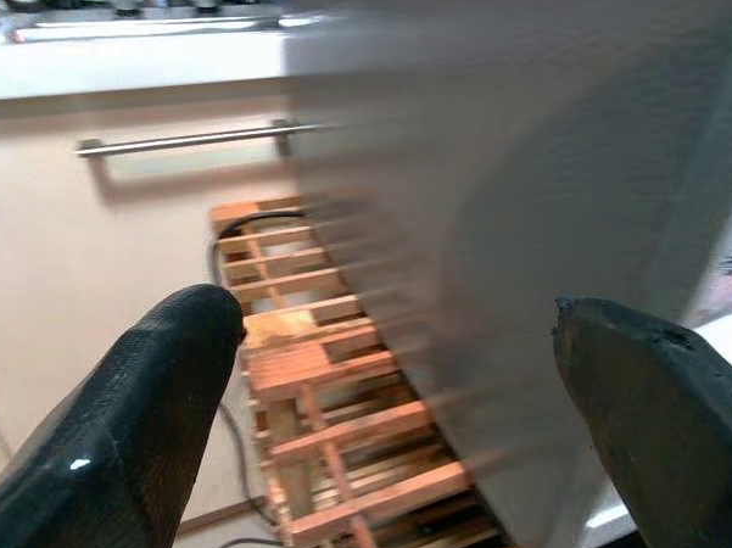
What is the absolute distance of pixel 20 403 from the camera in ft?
1.83

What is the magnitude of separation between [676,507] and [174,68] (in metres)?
0.47

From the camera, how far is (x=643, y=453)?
7.5 centimetres

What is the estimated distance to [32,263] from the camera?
48.2cm

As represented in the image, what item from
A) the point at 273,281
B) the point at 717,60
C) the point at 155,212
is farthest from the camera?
the point at 155,212

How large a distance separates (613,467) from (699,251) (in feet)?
0.21

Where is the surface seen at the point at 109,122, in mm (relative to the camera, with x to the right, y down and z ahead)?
(-234, -138, 438)

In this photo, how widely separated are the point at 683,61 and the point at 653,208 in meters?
0.03

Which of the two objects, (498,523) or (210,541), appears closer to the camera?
(498,523)

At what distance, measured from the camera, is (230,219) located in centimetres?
49.5

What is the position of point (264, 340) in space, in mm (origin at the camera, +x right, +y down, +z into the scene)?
(-70, 46, 341)

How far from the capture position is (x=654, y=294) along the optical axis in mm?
131

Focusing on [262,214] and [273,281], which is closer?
[273,281]

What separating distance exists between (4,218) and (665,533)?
21.53 inches

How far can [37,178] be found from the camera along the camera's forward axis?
44.3 cm

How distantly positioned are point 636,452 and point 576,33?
0.11m

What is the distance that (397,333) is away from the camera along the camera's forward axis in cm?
32.3

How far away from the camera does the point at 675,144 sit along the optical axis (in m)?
0.11

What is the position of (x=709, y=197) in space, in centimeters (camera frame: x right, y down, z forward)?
(7.8, -1.7, 11.1)

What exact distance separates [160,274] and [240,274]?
0.15m

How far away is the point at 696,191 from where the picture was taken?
0.11 m

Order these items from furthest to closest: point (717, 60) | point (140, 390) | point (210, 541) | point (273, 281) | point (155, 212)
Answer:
point (210, 541), point (155, 212), point (273, 281), point (717, 60), point (140, 390)

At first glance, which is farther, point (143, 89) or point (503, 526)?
point (143, 89)
